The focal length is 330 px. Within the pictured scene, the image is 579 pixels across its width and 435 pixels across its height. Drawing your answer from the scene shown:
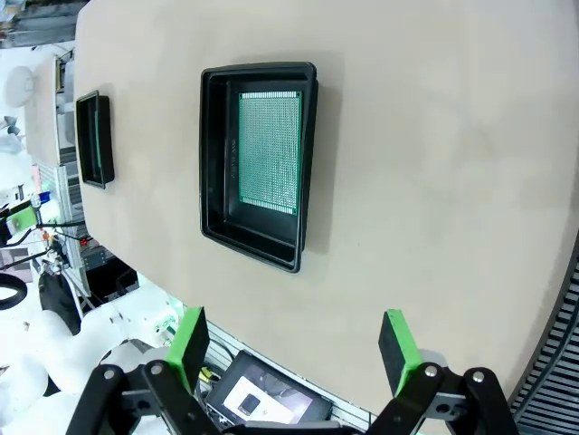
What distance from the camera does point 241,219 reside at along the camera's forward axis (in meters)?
0.373

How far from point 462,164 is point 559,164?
3.04 inches

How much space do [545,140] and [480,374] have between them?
0.182 metres

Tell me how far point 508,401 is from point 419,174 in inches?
9.03

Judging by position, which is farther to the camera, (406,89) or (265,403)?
(265,403)

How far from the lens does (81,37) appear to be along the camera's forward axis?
55.4cm

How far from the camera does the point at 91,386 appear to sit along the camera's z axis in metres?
0.080

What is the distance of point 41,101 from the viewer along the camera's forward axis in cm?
134.8

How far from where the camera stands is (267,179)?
0.335 m

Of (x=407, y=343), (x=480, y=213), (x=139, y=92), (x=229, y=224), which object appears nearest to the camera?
(x=407, y=343)

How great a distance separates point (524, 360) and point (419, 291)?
0.398 ft

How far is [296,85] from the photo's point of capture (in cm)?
28.1

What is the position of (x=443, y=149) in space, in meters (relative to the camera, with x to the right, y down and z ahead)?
(0.117, -0.058, 0.222)

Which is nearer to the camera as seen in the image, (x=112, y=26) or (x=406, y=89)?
(x=406, y=89)

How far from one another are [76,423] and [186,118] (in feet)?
1.253

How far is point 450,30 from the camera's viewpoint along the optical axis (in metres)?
0.189

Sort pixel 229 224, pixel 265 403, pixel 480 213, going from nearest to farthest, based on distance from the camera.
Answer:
pixel 480 213
pixel 229 224
pixel 265 403

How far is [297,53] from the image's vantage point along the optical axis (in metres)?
0.271

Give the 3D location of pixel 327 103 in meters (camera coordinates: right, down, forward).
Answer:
(0.034, -0.107, 0.270)

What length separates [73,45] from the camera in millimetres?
2202

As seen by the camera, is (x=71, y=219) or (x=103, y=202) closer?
(x=103, y=202)

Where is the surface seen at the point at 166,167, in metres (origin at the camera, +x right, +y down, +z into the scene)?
(-0.177, -0.084, 0.442)
